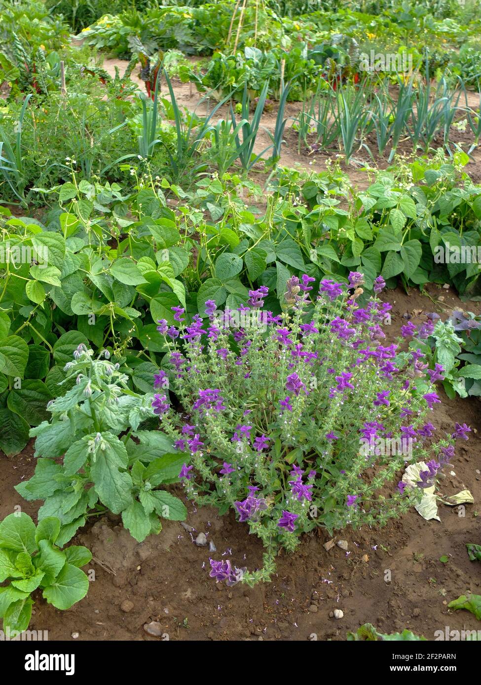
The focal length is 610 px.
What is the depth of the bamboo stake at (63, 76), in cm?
385.5
